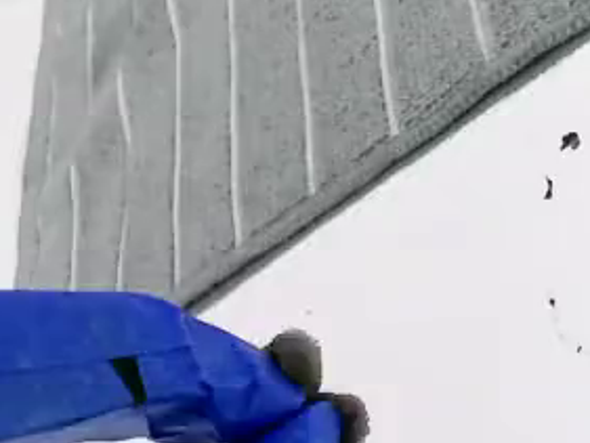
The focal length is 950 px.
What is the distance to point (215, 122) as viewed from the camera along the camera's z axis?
0.262m

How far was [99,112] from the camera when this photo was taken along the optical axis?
0.334m

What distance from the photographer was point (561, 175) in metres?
0.160

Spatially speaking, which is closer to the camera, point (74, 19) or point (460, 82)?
point (460, 82)

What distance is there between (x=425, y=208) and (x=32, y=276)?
18.9 centimetres

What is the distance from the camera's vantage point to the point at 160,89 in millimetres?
300

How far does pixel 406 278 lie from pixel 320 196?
38mm

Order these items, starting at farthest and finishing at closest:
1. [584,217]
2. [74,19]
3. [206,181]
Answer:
1. [74,19]
2. [206,181]
3. [584,217]

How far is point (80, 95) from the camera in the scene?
0.356 m

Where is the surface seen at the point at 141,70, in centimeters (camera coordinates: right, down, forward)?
(-4.8, -4.8, 31.8)

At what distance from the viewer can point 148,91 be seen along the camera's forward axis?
0.307 meters

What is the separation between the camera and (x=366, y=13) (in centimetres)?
22.2

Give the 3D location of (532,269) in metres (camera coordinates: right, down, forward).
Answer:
(0.040, 0.008, 0.157)

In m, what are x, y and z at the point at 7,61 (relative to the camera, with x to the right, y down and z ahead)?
(-0.125, -0.069, 0.447)

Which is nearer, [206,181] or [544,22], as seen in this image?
[544,22]

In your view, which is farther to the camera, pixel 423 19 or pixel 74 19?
pixel 74 19

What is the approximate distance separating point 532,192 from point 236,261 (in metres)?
0.086

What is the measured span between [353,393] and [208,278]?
6.7 centimetres

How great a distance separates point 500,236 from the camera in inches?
6.51

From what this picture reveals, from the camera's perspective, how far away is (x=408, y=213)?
18.8cm

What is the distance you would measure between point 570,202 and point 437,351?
0.116 ft

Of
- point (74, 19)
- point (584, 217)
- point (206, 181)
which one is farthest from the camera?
point (74, 19)

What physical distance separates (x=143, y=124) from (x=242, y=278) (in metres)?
0.092
